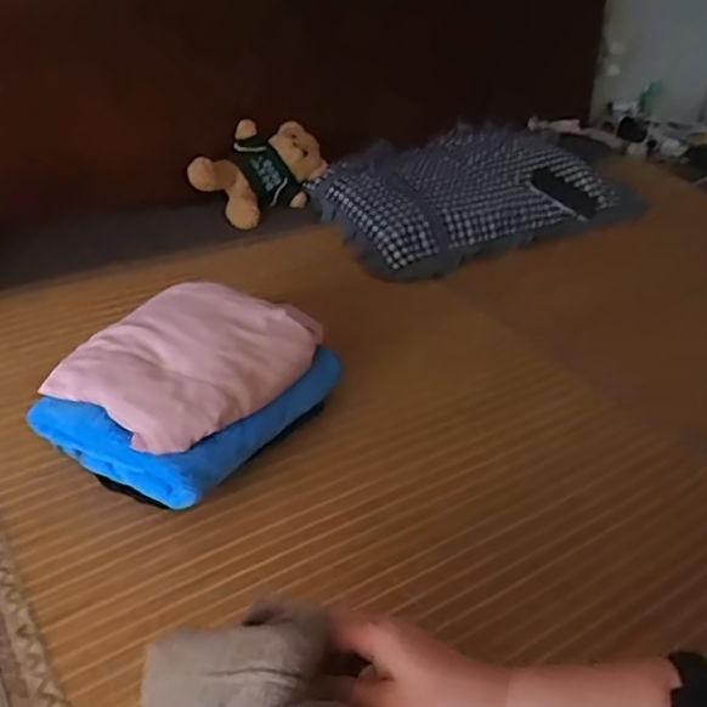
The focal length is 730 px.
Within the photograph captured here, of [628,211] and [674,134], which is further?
[674,134]

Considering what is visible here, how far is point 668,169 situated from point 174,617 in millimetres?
1349

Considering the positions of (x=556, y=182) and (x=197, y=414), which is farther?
(x=556, y=182)

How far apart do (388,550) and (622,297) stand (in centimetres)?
86.6

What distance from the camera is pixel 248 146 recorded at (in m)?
1.431

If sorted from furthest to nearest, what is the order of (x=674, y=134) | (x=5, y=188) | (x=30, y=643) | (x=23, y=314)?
(x=674, y=134) → (x=5, y=188) → (x=23, y=314) → (x=30, y=643)

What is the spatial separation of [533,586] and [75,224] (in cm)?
120.7

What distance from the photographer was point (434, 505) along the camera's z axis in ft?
2.862

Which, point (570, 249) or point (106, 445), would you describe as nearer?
point (106, 445)

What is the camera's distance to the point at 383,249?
4.302ft

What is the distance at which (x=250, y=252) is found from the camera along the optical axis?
1309mm

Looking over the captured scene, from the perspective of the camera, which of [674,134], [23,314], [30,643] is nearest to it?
[30,643]

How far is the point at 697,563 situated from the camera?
81.0cm

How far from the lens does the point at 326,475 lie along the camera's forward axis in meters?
0.901

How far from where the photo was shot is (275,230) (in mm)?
1387

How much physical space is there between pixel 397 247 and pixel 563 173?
37.9cm

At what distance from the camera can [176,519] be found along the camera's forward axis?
837 mm

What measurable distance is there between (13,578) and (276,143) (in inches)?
38.96

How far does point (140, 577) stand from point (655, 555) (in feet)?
1.872

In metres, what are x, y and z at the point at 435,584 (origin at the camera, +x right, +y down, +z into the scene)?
(0.089, 0.250, 0.788)

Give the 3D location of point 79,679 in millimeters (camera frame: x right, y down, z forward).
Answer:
(-257, 306, 684)

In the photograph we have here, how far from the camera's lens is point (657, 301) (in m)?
1.446

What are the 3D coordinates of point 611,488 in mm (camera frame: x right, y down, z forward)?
(317, 166, 896)
